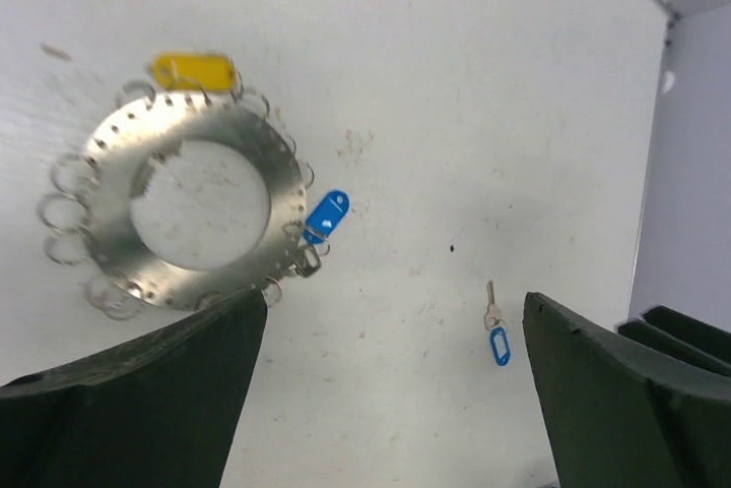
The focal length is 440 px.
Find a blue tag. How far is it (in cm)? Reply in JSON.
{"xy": [497, 332], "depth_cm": 49.2}
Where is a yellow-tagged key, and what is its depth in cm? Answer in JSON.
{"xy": [184, 71], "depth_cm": 28.7}
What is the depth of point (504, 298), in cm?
49.7
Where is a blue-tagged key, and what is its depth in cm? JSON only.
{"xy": [330, 210], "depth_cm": 35.7}
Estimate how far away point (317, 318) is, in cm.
35.6
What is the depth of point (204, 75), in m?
0.295
